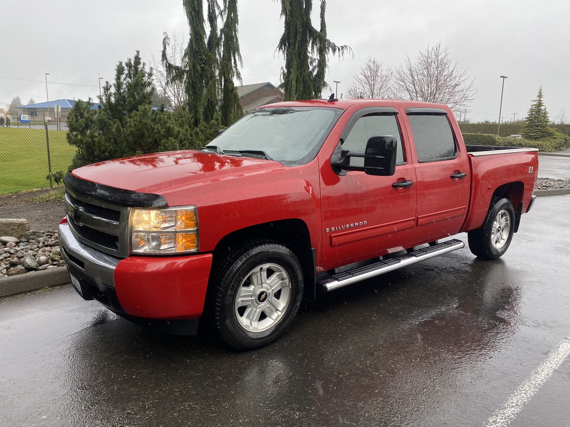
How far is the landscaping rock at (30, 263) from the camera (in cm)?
505.9
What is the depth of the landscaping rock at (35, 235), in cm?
618.0
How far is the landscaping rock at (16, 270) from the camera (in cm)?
493.8
